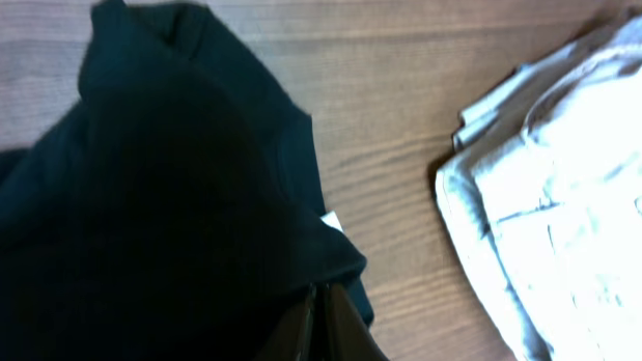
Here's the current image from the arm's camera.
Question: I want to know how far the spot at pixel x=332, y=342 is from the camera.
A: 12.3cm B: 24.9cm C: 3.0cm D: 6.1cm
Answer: D

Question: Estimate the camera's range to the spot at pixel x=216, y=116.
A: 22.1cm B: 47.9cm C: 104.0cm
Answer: A

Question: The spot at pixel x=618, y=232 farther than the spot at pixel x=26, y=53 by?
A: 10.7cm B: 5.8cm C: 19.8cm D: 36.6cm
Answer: B

